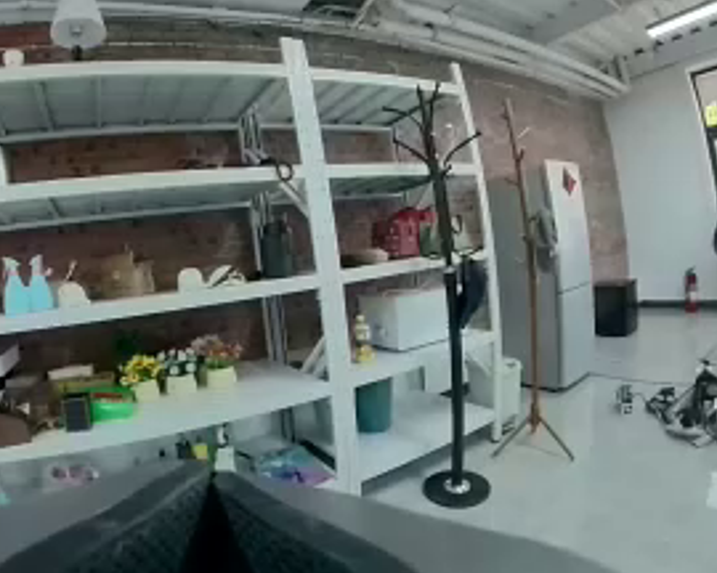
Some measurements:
> Estimate the distance from the camera to the spot at pixel (x=298, y=372).
Options: 3.0 m | 1.7 m
1.7 m
> Estimate the camera's range to the spot at pixel (x=351, y=404).
Options: 0.8 m | 1.6 m
1.6 m
> Looking at this photo, what's the depth of the spot at pixel (x=556, y=41)?
Options: 6.8 m | 3.3 m
3.3 m
